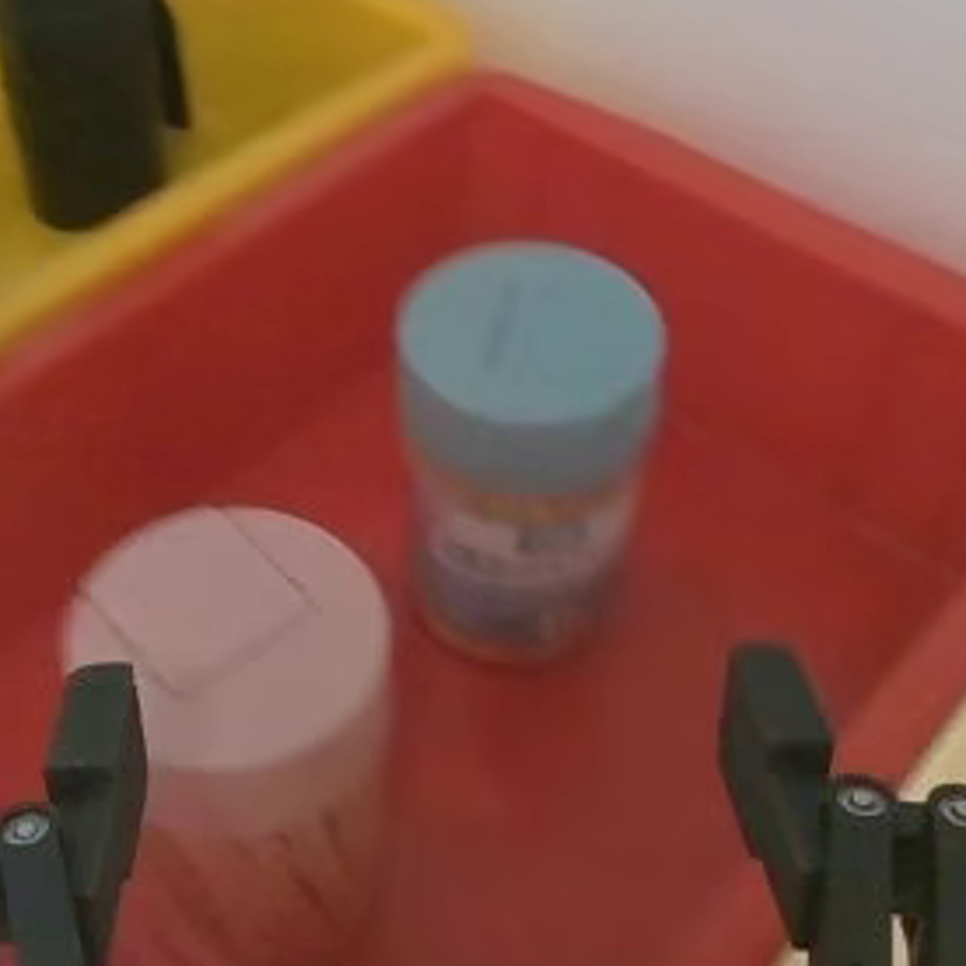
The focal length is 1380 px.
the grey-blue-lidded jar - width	0.042 m
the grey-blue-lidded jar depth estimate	0.248 m
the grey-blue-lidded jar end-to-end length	0.088 m
